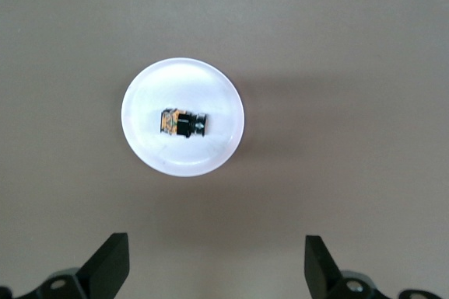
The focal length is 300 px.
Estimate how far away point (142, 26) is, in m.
0.43
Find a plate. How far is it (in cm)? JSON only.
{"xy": [187, 85], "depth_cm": 45.7}
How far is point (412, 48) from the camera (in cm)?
45.9
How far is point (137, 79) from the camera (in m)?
0.43
